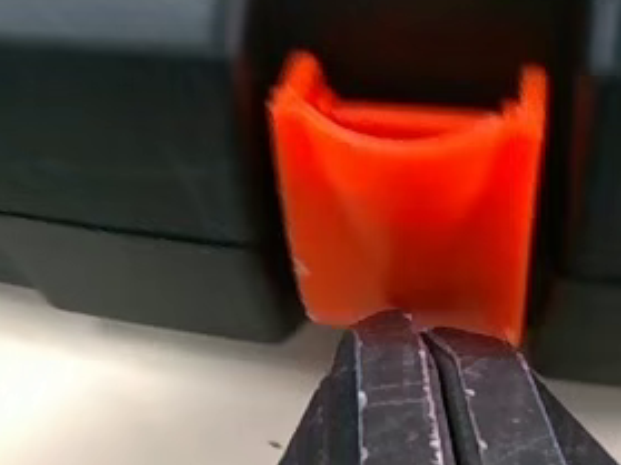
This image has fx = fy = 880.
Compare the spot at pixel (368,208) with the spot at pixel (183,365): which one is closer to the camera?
The spot at pixel (368,208).
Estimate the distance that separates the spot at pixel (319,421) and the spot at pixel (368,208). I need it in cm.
2.6 centimeters.
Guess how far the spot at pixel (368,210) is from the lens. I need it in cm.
9.2 centimeters.
